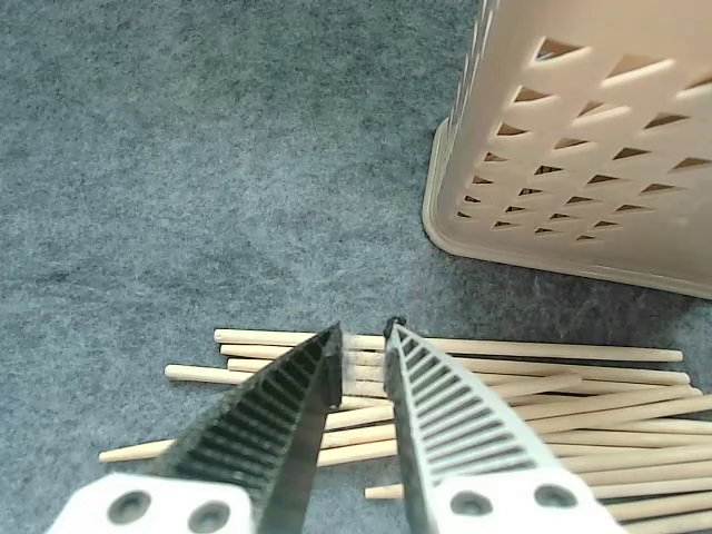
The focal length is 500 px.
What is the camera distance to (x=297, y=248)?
226 millimetres

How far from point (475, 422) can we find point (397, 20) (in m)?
0.236

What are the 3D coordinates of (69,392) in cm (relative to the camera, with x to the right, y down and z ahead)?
(-11.7, 5.2, 20.7)

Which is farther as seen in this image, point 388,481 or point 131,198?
point 131,198

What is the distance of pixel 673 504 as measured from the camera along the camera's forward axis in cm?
18.7

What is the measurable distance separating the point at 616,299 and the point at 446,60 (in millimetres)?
142

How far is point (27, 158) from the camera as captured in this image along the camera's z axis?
241mm

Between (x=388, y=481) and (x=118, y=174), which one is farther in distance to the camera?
(x=118, y=174)

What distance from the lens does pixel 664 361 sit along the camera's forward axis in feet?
0.677

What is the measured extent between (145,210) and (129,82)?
72 mm

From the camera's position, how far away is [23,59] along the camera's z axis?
0.259 metres

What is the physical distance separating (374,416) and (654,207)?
4.79 inches

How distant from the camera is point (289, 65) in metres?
0.257

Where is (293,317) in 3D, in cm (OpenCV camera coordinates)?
(-2.7, 2.2, 21.6)

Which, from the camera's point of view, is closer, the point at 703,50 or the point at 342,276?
the point at 703,50

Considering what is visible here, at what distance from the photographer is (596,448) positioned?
0.191 m

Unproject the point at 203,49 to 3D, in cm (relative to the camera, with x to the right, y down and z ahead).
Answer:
(-7.8, -11.1, 26.0)

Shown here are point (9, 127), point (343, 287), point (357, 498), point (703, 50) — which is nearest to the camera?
point (703, 50)

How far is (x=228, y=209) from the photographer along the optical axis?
9.14 inches

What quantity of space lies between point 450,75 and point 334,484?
199mm

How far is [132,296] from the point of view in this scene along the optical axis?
21.9 cm

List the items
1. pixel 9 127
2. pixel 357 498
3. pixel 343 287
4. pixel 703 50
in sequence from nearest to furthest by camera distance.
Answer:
pixel 703 50
pixel 357 498
pixel 343 287
pixel 9 127
